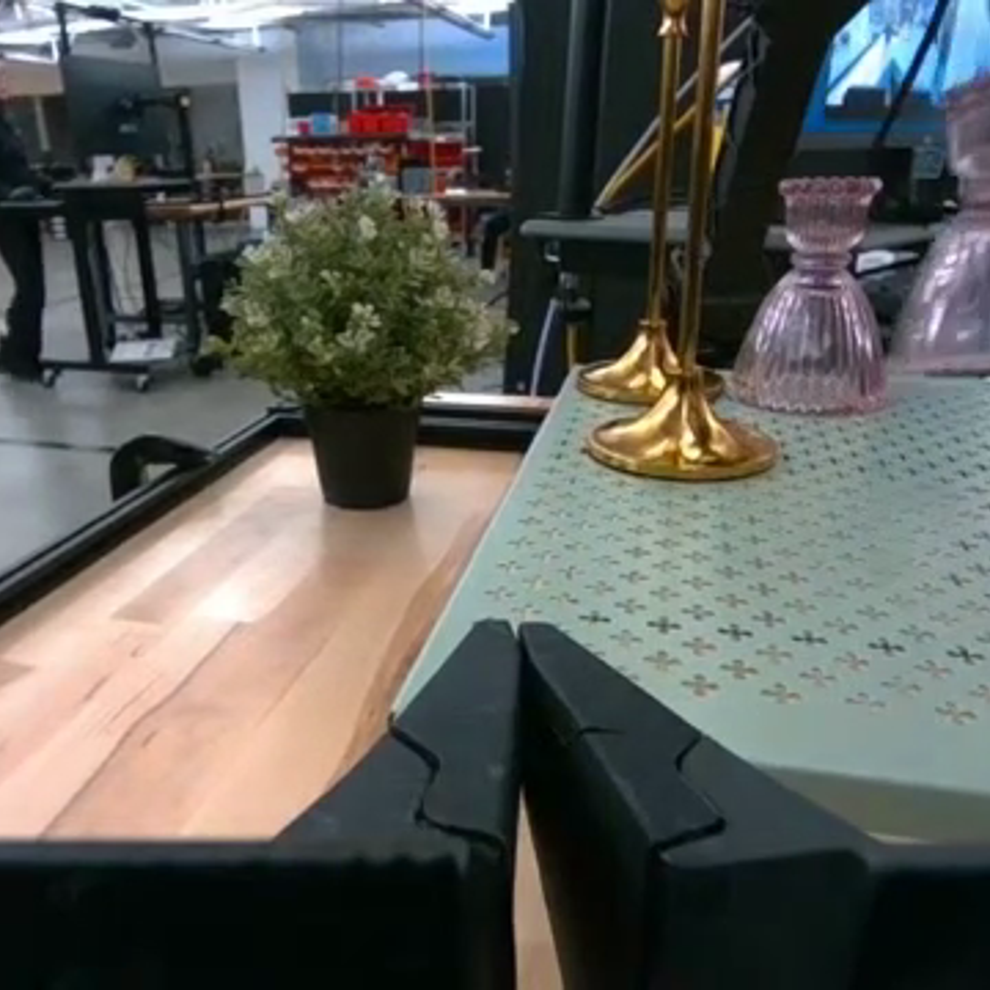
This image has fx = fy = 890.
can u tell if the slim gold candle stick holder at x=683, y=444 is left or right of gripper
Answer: Right
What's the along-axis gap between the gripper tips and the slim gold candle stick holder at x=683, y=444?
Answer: 20 centimeters
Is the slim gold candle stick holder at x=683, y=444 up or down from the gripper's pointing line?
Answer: Down
